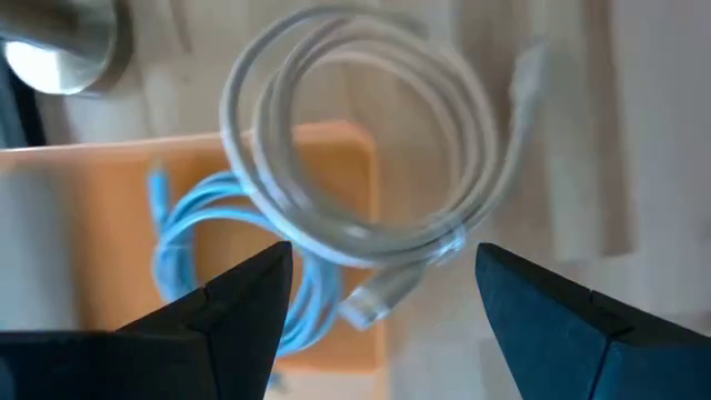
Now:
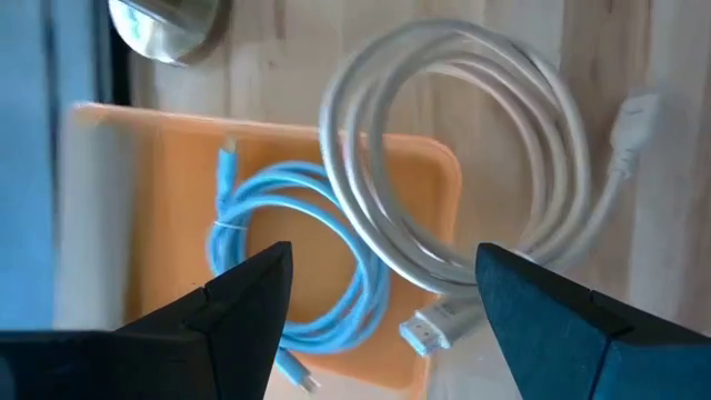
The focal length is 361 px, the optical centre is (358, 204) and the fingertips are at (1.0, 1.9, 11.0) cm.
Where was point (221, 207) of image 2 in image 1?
[160, 230]
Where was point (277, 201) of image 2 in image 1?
[216, 214]
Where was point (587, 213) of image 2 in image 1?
[499, 166]
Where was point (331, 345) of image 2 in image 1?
[295, 343]
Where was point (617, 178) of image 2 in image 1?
[520, 128]
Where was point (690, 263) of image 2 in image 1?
[603, 197]
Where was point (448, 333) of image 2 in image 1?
[387, 300]
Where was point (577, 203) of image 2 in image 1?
[489, 160]
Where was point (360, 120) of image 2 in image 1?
[267, 116]
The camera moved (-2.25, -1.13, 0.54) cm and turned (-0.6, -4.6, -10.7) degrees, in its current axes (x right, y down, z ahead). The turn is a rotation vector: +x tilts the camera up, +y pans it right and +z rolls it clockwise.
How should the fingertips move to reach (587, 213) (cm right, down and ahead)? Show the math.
In image 1: (499, 166)
Lens distortion: small
With the camera's turn undone = (499, 166) rotated by (0.6, 4.6, 10.7) degrees = (539, 191)
Disparity in x = 539 - 587 = -48 px
Pixels from centre = 539 - 358 = 181 px
Depth = (focal length * move right - pixels from centre * move ahead) / disparity = (361 * (-2.25) - 181 * 0.54) / (-48) = (-812.25 - 97.74) / (-48) = -909.99 / (-48) = 19.0 cm
Right of the camera = (x - centre x) * depth / focal length = (587 - 358) * 19.0 / 361 = 12.1 cm
Down from the camera = (y - centre y) * depth / focal length = (213 - 204) * 19.0 / 361 = 0.5 cm
Offset = (right, down, depth) - fingertips = (12.1, 0.5, 19.0) - (1.0, 1.9, 11.0) = (11.1, -1.4, 8.0) cm
Between the fingers? no
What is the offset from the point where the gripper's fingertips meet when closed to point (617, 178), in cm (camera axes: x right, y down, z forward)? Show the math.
In image 1: (520, 128)
Lens distortion: small
With the camera's turn undone = (520, 128) rotated by (0.6, 4.6, 10.7) degrees = (569, 156)
Disparity in x = 569 - 617 = -48 px
Pixels from centre = 569 - 358 = 211 px
Depth = (focal length * move right - pixels from centre * move ahead) / disparity = (361 * (-2.25) - 211 * 0.54) / (-48) = (-812.25 - 113.94) / (-48) = -926.19 / (-48) = 19.3 cm
Right of the camera ≈ 14.0 cm
Down from the camera ≈ -1.4 cm
Offset = (right, down, depth) - fingertips = (14.0, -1.4, 19.3) - (1.0, 1.9, 11.0) = (13.0, -3.3, 8.3) cm
Between the fingers? no
